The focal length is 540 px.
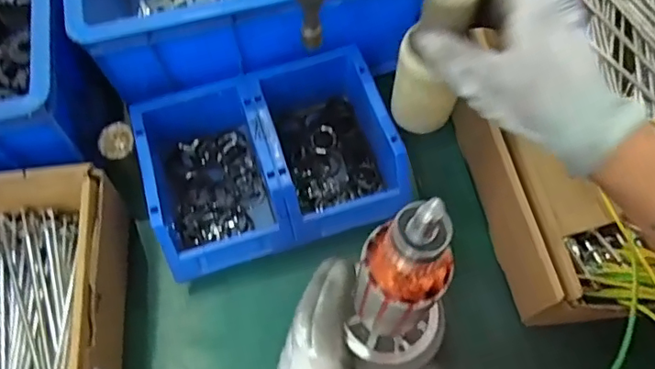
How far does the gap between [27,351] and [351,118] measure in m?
0.339

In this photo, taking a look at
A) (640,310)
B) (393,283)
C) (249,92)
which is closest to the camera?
(393,283)

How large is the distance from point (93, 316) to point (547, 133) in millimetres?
321

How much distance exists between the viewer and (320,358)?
36.4 cm

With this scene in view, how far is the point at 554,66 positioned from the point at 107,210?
0.334 metres

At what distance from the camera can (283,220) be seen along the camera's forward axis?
17.70 inches

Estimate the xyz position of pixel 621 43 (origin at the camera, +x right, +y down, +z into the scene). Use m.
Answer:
(0.253, -0.122, 0.480)

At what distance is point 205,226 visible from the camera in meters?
0.485

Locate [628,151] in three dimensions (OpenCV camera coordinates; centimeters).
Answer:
(17.1, -1.9, 31.7)

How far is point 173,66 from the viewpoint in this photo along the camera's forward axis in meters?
0.456

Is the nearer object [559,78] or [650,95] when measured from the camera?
[559,78]

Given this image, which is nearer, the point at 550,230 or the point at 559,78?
the point at 559,78

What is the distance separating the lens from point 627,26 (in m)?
0.481

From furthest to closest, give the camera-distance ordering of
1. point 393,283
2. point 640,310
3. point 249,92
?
point 249,92, point 640,310, point 393,283

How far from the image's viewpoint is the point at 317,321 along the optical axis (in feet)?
1.227

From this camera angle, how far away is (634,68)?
18.72 inches

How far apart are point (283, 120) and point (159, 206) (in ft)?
0.537

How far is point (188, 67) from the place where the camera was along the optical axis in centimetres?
46.3

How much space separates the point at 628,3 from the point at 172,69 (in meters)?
0.398

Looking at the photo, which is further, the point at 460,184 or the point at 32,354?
the point at 460,184

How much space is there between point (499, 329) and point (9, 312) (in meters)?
0.394

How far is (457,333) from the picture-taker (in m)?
0.459

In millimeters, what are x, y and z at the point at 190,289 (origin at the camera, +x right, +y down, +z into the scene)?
(-122, 93, 474)
